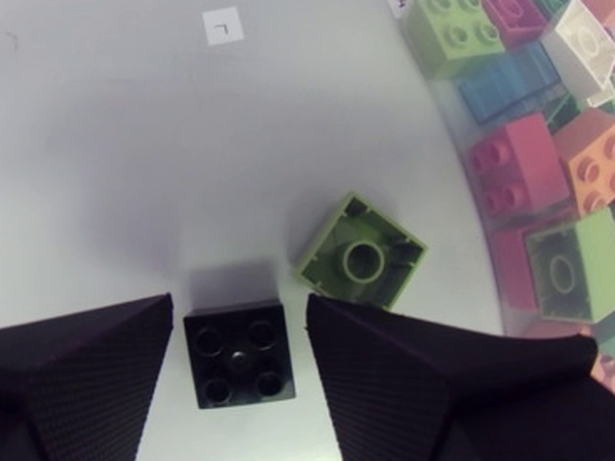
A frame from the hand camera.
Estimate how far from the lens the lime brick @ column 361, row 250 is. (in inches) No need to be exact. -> approximately 5 inches
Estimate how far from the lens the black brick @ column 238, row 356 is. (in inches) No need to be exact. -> approximately 4 inches
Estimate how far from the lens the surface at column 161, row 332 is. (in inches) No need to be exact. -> approximately 4 inches
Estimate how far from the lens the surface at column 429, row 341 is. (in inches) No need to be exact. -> approximately 3 inches
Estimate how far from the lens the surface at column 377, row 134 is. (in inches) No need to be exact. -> approximately 6 inches
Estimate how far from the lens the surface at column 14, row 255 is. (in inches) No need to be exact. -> approximately 5 inches
